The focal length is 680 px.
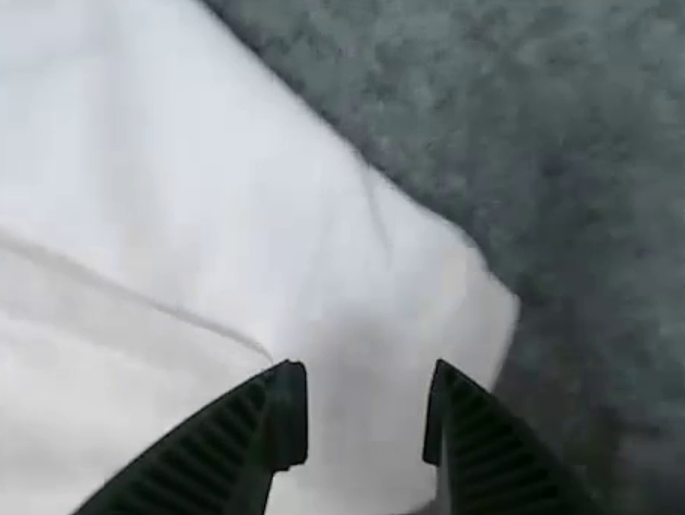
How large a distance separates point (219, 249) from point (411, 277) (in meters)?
0.052

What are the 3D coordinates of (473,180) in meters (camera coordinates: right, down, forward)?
(0.036, -0.021, 0.188)

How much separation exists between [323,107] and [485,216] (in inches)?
2.12

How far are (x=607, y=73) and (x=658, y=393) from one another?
97mm

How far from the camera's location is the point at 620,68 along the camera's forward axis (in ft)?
0.653

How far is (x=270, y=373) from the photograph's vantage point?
4.83 inches

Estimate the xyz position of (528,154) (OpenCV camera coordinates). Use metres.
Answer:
(0.053, -0.029, 0.192)

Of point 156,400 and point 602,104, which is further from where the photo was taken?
point 602,104

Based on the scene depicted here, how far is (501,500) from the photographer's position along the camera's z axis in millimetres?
92

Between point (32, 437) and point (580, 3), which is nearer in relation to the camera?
point (32, 437)

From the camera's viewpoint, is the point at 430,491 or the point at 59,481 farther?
the point at 430,491

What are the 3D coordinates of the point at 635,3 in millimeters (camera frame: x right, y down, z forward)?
(86, -74, 200)

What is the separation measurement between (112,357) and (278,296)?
4.2 cm

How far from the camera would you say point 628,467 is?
203 millimetres

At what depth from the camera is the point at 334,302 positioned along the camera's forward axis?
17.9 cm

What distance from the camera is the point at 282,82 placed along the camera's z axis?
0.175 m

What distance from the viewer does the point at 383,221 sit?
0.182 m

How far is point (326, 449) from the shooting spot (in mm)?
179

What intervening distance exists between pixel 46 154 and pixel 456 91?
105mm

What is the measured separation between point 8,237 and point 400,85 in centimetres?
10.3

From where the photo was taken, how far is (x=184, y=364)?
169mm
